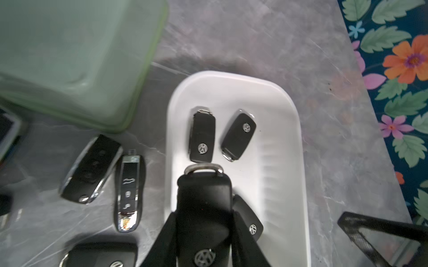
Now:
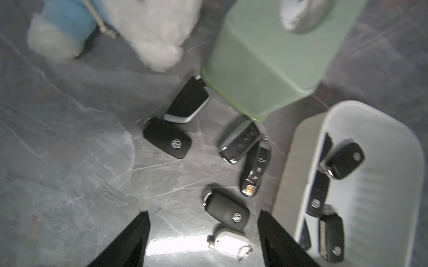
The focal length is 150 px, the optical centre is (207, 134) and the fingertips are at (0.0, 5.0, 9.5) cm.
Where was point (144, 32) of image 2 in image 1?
out of view
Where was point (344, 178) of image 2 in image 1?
[241, 155]
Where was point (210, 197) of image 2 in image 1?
[67, 260]
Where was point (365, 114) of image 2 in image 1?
[229, 82]
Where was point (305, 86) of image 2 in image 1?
[71, 80]
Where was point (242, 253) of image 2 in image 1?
out of view
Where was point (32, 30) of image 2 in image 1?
out of view
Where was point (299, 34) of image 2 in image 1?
out of view
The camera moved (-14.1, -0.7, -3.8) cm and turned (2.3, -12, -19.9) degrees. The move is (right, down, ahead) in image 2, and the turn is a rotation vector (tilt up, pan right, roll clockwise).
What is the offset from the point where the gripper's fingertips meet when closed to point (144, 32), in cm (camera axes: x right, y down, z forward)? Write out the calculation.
Match in image 1: out of view, so can't triangulate
Depth ≈ 16.8 cm
Right of the camera ≈ -7.0 cm
Down from the camera ≈ -10.8 cm
Offset = (right, down, depth) − fingertips = (-7.0, -10.8, 16.8) − (0.0, 5.0, 9.5) = (-7.0, -15.8, 7.3) cm
If I closed now, would that point be between the fingertips? no
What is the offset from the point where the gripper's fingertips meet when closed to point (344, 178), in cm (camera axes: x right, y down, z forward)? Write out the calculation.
Match in image 1: (241, 155)
Lens distortion: small
With the camera's turn undone = (241, 155) rotated by (-2.3, 12, 19.9) degrees = (265, 180)
Shift in x = 265 − 344 = -79 px
Pixels from centre = 265 − 207 = 58 px
Depth = (focal length × move right − pixels from centre × move ahead) ÷ shift = (150 × (-14.1) − 58 × (-3.8)) ÷ (-79) = (-2115 − (-220.4)) ÷ (-79) = -1894.6 ÷ (-79) = 24.0 cm
Right of the camera ≈ 22.2 cm
Down from the camera ≈ 6.6 cm
Offset = (right, down, depth) − fingertips = (22.2, 6.6, 24.0) − (0.0, 5.0, 9.5) = (22.2, 1.6, 14.5) cm
If I closed now, would that point be between the fingertips? no
